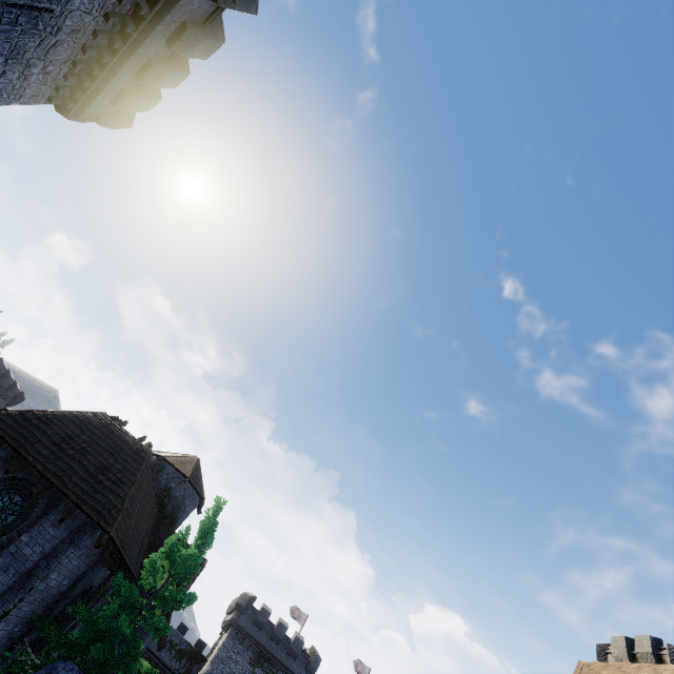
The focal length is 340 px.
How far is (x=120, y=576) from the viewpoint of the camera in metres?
12.8

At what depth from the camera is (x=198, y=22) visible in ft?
41.1

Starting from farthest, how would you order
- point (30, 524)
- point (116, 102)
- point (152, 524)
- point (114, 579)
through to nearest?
point (152, 524) → point (116, 102) → point (114, 579) → point (30, 524)

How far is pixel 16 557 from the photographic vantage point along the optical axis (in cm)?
1066

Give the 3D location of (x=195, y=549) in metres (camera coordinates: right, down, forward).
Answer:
(-6.22, 9.32, 14.80)

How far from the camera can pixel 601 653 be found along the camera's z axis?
29469 mm

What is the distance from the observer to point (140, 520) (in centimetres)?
1698

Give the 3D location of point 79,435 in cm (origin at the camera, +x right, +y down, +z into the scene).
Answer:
(-1079, 413, 1412)

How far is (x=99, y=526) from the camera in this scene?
11.6m

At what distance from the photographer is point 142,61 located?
13641mm

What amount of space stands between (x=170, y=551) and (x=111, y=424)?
20.2 feet

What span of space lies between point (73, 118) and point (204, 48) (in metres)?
7.87

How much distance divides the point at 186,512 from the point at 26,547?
1556 centimetres

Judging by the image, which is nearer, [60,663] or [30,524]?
[60,663]

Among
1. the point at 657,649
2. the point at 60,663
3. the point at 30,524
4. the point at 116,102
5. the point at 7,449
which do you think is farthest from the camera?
the point at 657,649

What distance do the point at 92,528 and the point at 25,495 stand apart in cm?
271

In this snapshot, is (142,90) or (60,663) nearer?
(60,663)

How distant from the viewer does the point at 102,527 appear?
1159cm

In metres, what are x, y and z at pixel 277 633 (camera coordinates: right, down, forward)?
(-7.00, 34.86, 39.62)

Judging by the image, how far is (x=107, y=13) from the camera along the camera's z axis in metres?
11.0

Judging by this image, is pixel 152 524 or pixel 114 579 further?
pixel 152 524

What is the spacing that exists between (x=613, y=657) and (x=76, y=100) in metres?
53.0

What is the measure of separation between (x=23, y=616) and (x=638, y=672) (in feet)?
55.2
